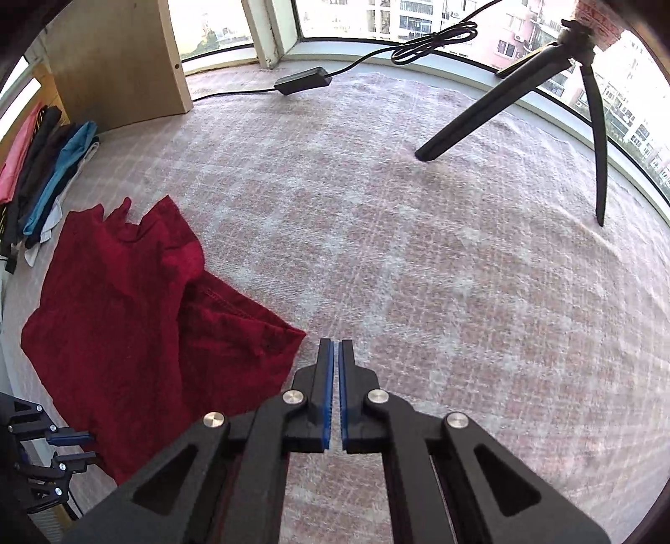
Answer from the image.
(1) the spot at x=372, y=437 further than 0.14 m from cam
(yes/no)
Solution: no
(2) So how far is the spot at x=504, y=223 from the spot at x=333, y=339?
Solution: It's about 0.149 m.
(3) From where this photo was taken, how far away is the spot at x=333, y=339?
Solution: Around 0.145 m.
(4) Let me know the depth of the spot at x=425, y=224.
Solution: Maybe 0.163 m.
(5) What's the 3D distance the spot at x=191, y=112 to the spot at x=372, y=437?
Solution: About 0.385 m.
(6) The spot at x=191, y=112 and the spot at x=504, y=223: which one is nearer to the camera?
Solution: The spot at x=504, y=223 is in front.
